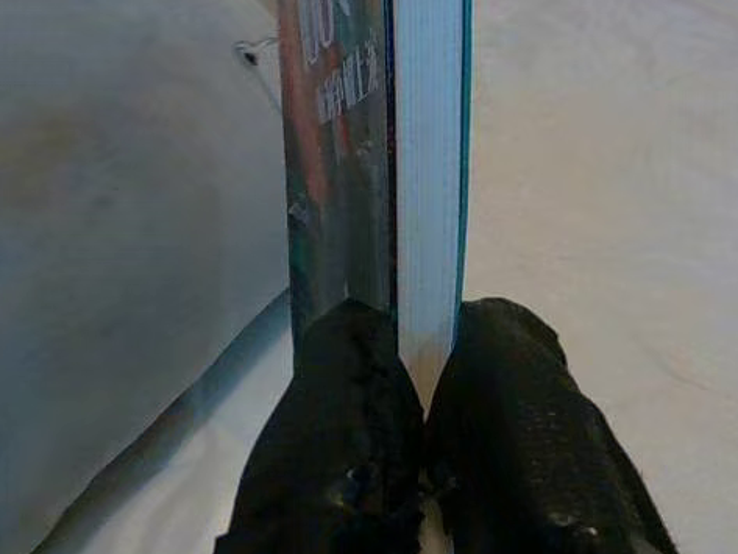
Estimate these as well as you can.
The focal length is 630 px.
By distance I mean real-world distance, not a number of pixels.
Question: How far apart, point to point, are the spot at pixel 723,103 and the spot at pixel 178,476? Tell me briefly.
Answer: Best guess: 46.4 cm.

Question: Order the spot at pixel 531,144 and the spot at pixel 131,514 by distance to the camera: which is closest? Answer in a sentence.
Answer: The spot at pixel 131,514 is nearer the lens.

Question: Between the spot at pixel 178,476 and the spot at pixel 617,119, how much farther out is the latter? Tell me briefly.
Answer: 19.3 cm, approximately.

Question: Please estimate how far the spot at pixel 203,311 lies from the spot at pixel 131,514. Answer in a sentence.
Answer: The distance is about 9.4 cm.

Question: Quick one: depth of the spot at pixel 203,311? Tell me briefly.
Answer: Looks like 28.5 cm.

